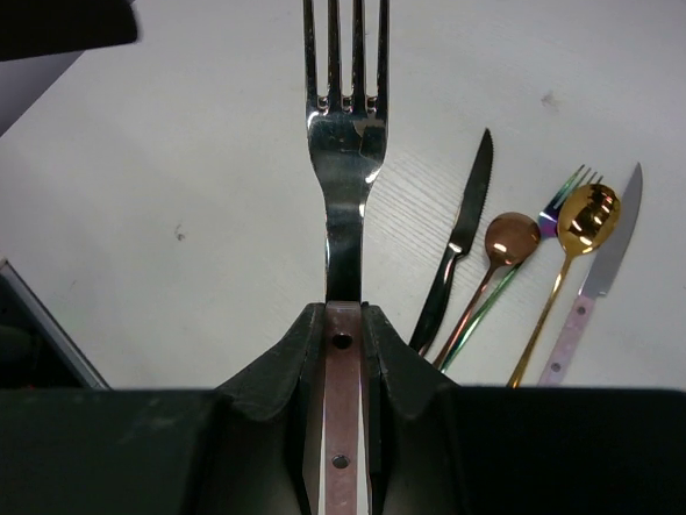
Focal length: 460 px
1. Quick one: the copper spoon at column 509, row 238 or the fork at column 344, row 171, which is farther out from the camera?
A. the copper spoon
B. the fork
A. the copper spoon
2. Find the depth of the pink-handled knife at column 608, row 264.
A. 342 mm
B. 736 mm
A. 342 mm
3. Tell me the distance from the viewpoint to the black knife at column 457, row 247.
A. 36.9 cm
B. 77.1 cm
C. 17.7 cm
A. 36.9 cm
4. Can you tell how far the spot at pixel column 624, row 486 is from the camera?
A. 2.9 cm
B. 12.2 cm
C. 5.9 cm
A. 2.9 cm
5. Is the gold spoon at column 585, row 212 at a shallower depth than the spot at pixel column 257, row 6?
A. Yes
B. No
A. Yes
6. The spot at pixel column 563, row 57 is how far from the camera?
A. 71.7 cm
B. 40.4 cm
B. 40.4 cm
